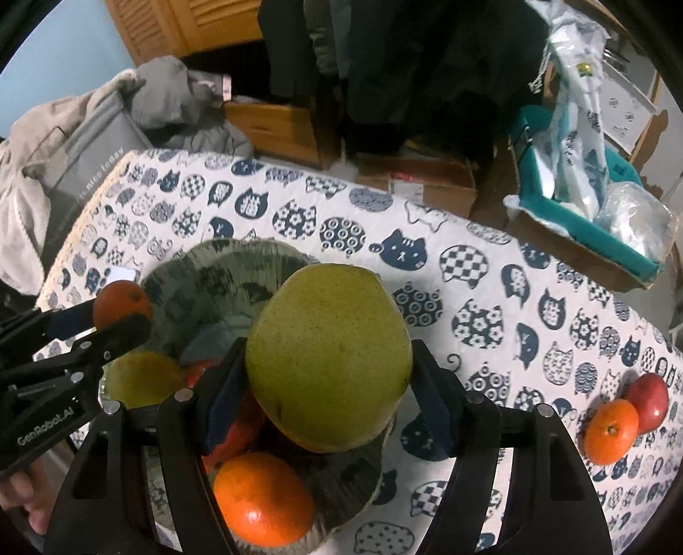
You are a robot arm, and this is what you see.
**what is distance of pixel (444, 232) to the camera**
21.1 centimetres

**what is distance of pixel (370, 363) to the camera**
8.8 centimetres

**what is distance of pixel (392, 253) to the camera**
21.8 centimetres

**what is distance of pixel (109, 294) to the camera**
11.4 centimetres

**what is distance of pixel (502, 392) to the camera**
15.1 centimetres

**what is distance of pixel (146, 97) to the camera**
40.3 centimetres

